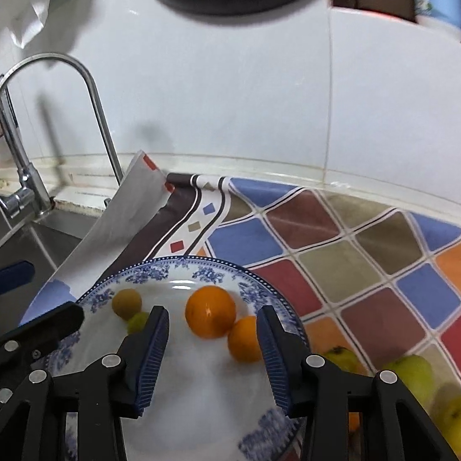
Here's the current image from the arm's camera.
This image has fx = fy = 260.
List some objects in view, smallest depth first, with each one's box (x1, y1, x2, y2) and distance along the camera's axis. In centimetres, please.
- small green fruit: [321, 346, 360, 373]; 14.9 cm
- orange fruit: [228, 316, 262, 362]; 16.8 cm
- orange fruit: [185, 286, 236, 339]; 18.2 cm
- small green fruit: [127, 311, 149, 334]; 18.8 cm

